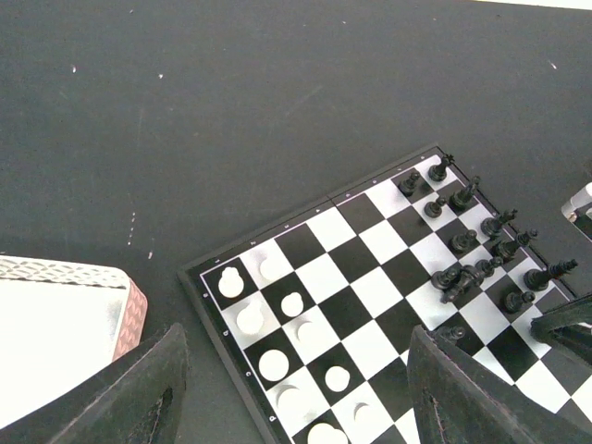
what is distance of point (257, 411) to the camera
In centimeters, please. Answer in JSON.
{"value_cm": 23.5}
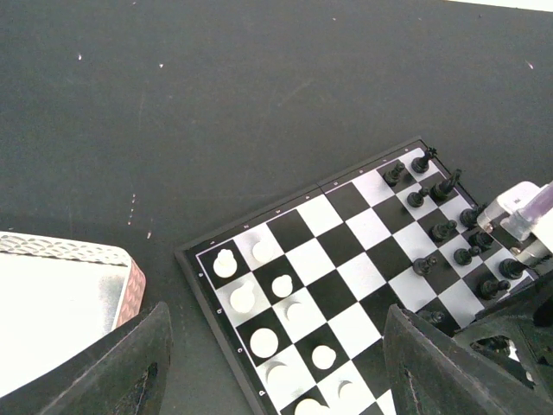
what is distance of point (135, 268) to the camera
In centimeters, please. Answer in JSON.
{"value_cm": 23.5}
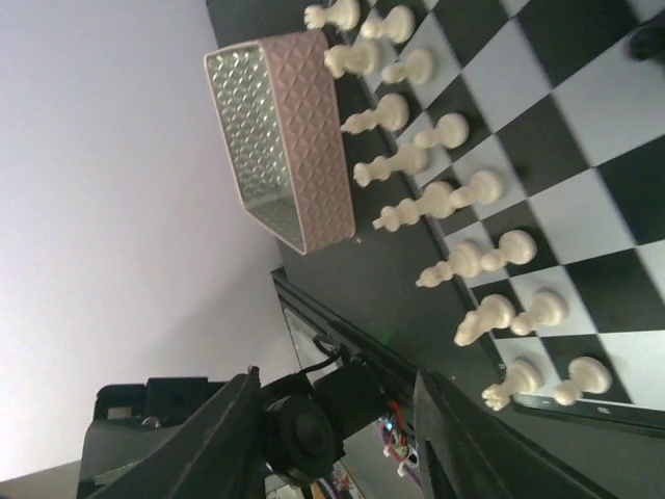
what is distance of point (489, 286) to the camera
In centimeters, please. Answer in JSON.
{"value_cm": 21.3}
